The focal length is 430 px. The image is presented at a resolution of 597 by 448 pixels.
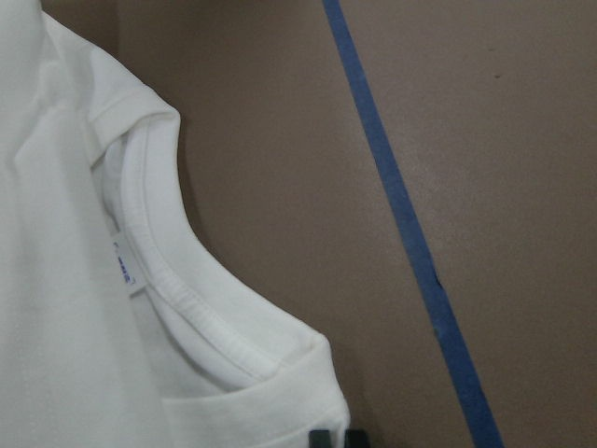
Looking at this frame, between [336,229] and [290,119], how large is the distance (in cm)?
7.0

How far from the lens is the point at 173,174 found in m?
0.216

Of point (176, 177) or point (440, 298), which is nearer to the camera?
point (440, 298)

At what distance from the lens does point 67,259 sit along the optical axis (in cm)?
18.7

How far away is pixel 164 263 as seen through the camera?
0.630ft

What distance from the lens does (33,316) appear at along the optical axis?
17.8 centimetres

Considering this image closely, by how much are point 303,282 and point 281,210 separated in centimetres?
3.8

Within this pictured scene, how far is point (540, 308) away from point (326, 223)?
0.313 feet

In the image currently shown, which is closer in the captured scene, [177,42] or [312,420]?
[312,420]

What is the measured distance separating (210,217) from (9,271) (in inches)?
3.48

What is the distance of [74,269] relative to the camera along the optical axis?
18.5 cm

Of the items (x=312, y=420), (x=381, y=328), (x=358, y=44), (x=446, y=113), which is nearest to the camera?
(x=312, y=420)

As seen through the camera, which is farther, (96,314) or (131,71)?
(131,71)

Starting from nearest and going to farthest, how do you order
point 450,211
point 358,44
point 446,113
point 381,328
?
point 381,328 < point 450,211 < point 446,113 < point 358,44

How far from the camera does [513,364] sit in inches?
6.50

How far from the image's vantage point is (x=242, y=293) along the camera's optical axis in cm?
18.3

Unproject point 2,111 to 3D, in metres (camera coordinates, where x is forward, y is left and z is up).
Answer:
(0.214, 0.148, 0.055)

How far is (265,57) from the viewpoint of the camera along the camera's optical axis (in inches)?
10.06

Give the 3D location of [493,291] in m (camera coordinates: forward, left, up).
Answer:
(0.179, -0.081, -0.029)

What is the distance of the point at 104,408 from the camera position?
0.159 m

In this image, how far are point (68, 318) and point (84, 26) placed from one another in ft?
0.668

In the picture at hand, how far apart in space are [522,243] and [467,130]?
0.214ft

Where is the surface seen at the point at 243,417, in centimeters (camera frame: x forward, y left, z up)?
(15.9, 2.1, -7.2)
